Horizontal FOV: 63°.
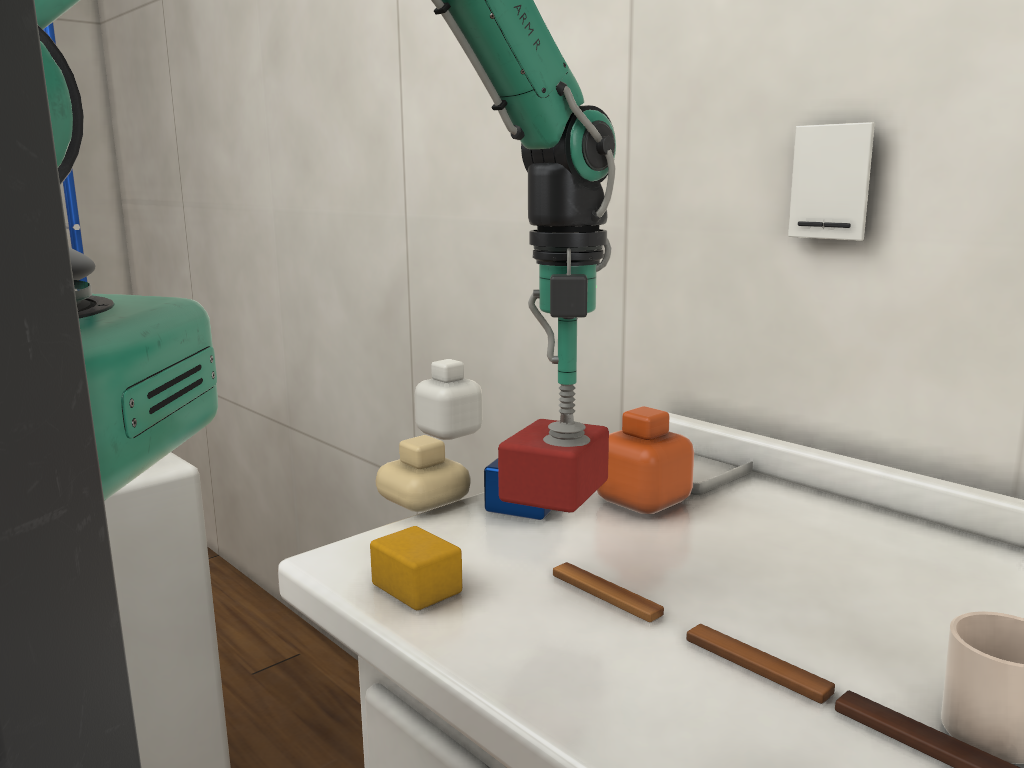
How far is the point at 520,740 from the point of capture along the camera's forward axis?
63.6 cm

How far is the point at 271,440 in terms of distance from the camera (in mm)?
2444

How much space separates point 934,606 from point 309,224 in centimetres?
167.1

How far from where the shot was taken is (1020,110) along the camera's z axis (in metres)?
0.905

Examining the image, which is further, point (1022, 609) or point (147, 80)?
point (147, 80)

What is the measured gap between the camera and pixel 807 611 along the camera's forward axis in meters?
0.800

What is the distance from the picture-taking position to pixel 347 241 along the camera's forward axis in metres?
1.953

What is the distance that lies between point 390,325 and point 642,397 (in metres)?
0.722

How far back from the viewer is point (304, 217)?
2.081 meters

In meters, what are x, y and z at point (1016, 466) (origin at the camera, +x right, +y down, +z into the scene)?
(0.585, 0.096, 0.969)

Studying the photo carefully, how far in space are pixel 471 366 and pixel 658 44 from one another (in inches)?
28.23

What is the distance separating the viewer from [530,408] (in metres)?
1.578

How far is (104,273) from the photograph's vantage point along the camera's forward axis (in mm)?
3038

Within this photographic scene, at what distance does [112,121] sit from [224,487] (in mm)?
1369

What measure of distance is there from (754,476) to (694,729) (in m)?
0.575

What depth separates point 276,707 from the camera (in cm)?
208.0

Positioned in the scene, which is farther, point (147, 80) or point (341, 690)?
point (147, 80)

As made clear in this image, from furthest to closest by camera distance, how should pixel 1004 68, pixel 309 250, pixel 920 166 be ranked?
pixel 309 250, pixel 920 166, pixel 1004 68

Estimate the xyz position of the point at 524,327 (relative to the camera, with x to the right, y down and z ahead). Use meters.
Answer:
(0.023, -0.105, 1.552)

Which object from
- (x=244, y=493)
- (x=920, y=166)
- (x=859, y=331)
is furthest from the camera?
(x=244, y=493)

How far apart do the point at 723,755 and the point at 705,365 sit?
2.426ft

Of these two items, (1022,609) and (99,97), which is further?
(99,97)

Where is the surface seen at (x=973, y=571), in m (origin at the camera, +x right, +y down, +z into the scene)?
(0.484, 0.197, 0.877)
